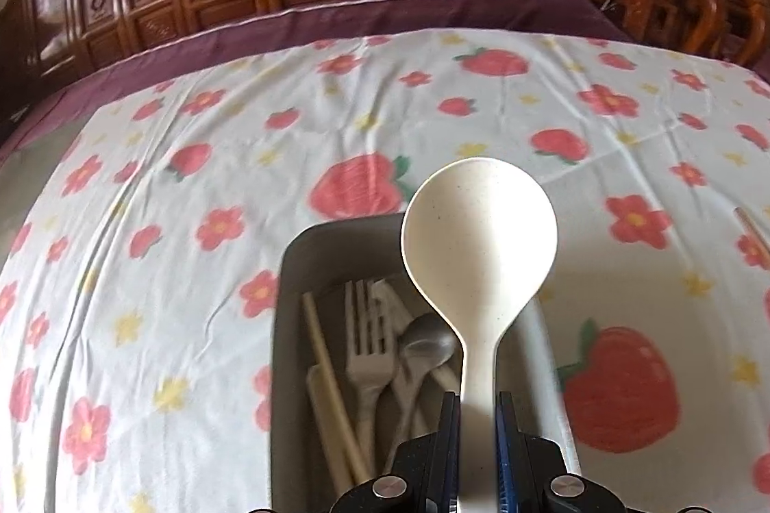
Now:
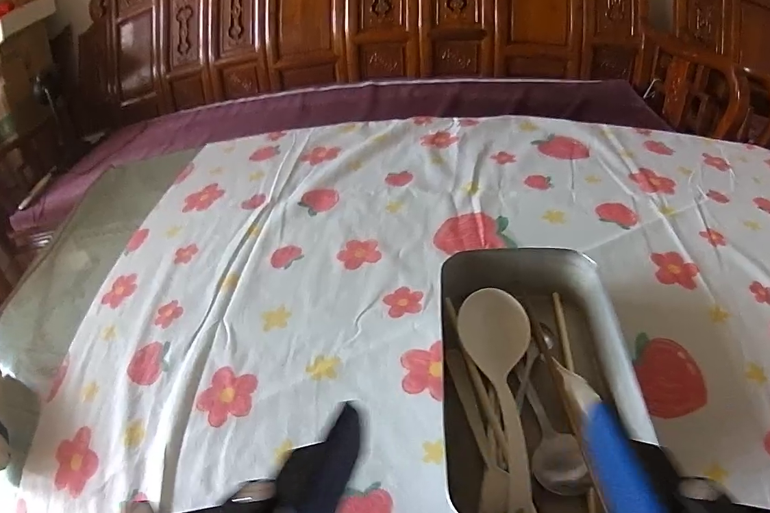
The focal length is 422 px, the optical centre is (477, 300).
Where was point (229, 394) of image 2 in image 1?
[87, 432]
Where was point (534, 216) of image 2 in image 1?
[446, 151]
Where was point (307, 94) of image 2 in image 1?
[224, 31]
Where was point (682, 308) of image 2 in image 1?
[648, 277]
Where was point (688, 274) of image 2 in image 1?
[656, 226]
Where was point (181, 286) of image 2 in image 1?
[50, 292]
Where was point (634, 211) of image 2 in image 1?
[583, 140]
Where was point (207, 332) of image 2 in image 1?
[67, 351]
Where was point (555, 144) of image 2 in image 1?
[485, 58]
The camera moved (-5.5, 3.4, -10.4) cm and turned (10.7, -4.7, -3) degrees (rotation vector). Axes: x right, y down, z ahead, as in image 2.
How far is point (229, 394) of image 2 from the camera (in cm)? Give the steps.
Match in image 1: (87, 432)
Lens distortion: too large to triangulate
Depth ~ 28.5 cm
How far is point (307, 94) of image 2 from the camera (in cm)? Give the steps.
Match in image 1: (224, 31)
Lens distortion: too large to triangulate
Depth ~ 103.5 cm
